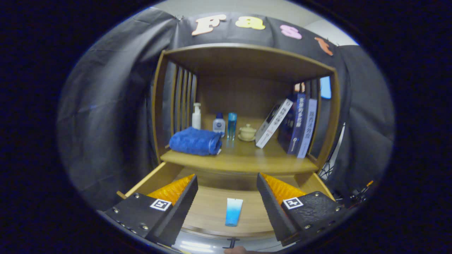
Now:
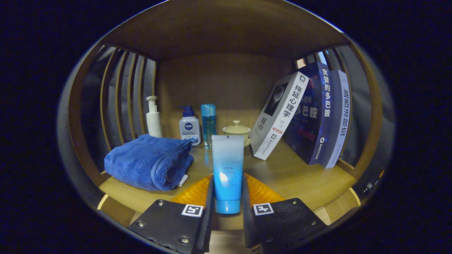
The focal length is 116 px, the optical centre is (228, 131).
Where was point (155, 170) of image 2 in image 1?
[210, 144]
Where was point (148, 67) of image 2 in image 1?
[193, 81]
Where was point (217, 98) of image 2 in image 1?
[238, 108]
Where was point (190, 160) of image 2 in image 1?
[221, 143]
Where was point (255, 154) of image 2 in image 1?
[256, 144]
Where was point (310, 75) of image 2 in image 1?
[294, 101]
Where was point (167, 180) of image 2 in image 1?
[214, 150]
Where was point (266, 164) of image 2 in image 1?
[262, 150]
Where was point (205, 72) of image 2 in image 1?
[231, 90]
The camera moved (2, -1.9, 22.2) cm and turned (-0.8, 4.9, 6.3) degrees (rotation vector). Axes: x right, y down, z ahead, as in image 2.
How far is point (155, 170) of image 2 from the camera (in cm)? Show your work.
In image 1: (210, 144)
Lens distortion: too large to triangulate
Depth ≈ 12.9 cm
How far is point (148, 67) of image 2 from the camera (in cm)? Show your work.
In image 1: (193, 81)
Lens distortion: too large to triangulate
Depth ≈ 25.9 cm
